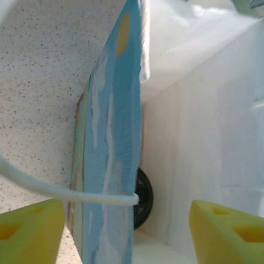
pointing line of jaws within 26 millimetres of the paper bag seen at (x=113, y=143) yep
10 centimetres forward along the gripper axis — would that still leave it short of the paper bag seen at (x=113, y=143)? nope
